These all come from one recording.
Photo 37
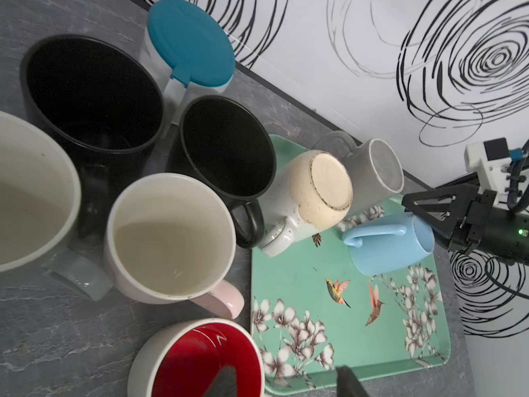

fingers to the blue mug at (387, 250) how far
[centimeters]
33.3 centimetres.
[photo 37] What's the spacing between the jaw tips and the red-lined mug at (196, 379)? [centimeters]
19.1 centimetres.
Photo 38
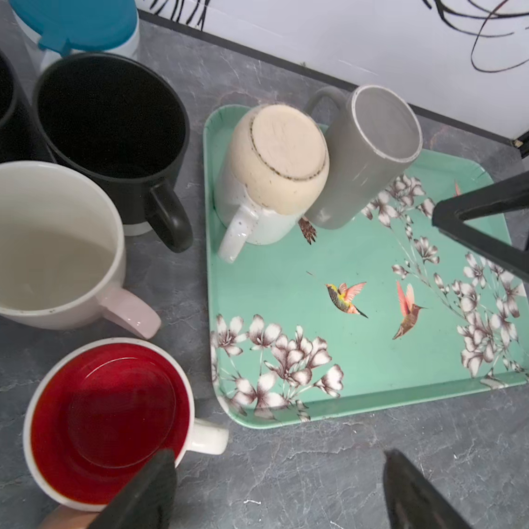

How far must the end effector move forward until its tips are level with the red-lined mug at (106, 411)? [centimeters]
10.9 centimetres.
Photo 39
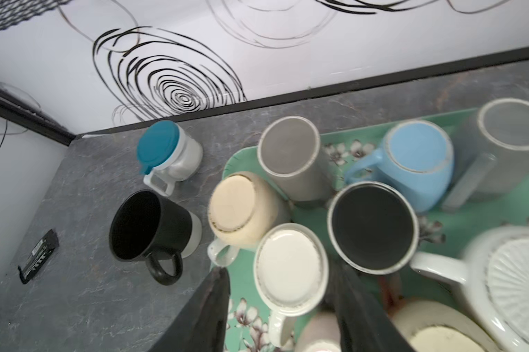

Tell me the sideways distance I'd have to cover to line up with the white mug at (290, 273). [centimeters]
Right: 1.2 centimetres.
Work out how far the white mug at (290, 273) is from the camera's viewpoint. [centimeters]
23.7 centimetres.
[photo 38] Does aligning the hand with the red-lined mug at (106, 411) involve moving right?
No.
